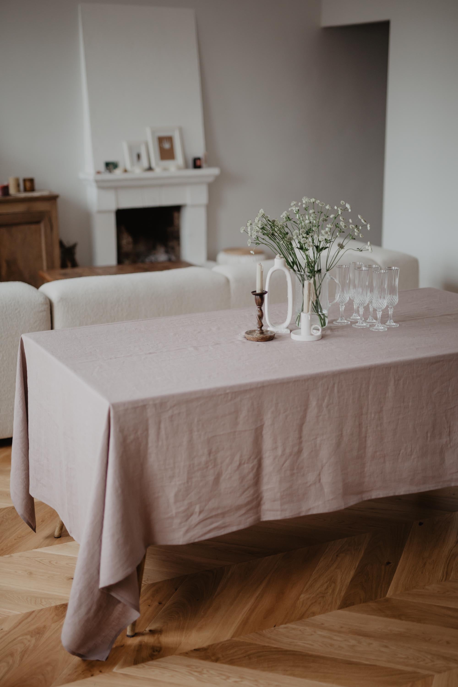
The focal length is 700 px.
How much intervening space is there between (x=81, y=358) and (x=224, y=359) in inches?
16.9

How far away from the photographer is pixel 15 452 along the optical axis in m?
2.33

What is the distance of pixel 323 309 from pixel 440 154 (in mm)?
3058

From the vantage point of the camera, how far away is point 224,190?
21.3ft

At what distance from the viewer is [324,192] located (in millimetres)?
6855

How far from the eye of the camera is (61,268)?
5973 mm

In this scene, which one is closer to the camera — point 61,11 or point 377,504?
point 377,504

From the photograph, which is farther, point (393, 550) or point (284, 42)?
point (284, 42)

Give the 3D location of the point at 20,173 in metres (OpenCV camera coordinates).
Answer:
(-1.72, -1.41, 5.76)

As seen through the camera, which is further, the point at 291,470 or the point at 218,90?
the point at 218,90

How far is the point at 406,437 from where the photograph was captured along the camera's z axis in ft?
7.02

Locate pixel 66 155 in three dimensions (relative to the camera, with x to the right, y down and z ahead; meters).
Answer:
(-1.37, -1.58, 5.87)

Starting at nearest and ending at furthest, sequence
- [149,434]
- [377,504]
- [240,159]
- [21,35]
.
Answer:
1. [149,434]
2. [377,504]
3. [21,35]
4. [240,159]

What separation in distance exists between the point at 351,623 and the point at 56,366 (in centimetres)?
116

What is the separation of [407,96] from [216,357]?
3791 mm

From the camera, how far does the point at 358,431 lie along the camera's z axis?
2066mm

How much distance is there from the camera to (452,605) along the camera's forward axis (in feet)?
7.02

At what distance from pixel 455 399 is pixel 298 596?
793mm

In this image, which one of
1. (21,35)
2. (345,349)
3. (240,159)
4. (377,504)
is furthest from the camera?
(240,159)

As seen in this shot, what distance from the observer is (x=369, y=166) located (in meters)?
6.96

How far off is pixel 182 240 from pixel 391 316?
413 cm

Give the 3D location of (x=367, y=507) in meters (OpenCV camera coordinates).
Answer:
(0.55, 0.65, 2.75)

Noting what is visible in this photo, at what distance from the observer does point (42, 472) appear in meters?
2.25
